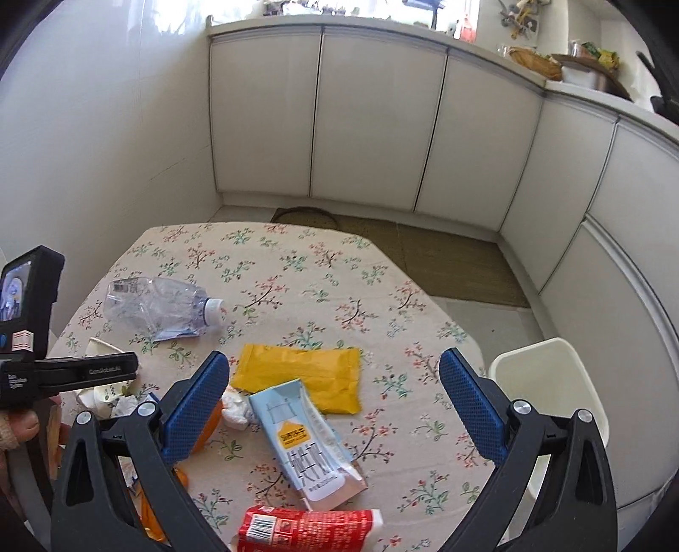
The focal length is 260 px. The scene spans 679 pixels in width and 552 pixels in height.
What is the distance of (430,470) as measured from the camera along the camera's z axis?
0.632 ft

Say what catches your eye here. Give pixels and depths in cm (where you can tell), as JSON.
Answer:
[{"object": "white bin", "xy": [552, 391]}, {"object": "floral table", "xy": [272, 263], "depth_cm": 37.8}, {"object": "yellow packet", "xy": [306, 374]}, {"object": "pale blue carton", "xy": [304, 442], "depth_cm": 18.9}]

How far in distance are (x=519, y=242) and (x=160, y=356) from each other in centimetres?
109.4

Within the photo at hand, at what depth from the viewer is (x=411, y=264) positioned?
0.862m

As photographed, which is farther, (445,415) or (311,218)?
(311,218)

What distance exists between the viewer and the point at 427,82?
627 millimetres

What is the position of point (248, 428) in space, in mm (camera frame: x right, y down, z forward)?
(-83, 143, 216)

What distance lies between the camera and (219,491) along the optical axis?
6.39 inches

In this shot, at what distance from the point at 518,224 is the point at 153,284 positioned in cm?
111.2

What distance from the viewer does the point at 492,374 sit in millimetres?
272

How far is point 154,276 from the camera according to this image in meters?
0.344

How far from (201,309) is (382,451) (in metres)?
0.241

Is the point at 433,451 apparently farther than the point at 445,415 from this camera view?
No

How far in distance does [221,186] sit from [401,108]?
2.484 ft

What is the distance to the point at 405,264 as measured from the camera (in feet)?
2.826

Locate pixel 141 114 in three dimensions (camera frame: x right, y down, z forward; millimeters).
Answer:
(-504, -438, 438)

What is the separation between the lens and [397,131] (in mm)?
763

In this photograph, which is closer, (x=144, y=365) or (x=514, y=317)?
(x=144, y=365)
